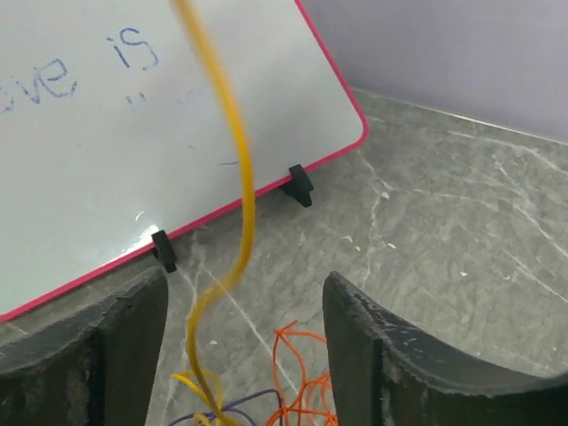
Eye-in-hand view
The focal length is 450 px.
**Has the spot at pixel x=468, y=30 got more than 100 cm of space between it and the camera?**
No.

**Camera distance of the spot at pixel x=344, y=97, in cm?**
Roughly 49.1 cm.

**Tell me how far it is between the spot at pixel x=155, y=120 and the spot at pixel x=514, y=68. (Unit: cm)**
Roughly 45.0 cm.

**farther from camera: the spot at pixel x=388, y=224 or the spot at pixel x=514, y=68?**
The spot at pixel x=514, y=68.

**Determine the distance from the spot at pixel x=388, y=224 to the spot at pixel x=344, y=97. (Unit: cm)**
Roughly 14.8 cm.

